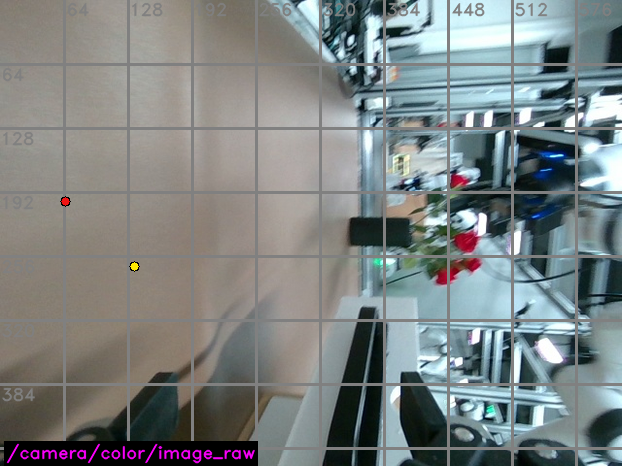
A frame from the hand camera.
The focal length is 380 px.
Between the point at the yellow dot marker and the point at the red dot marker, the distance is 65 millimetres.
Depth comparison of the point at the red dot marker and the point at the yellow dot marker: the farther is the point at the yellow dot marker.
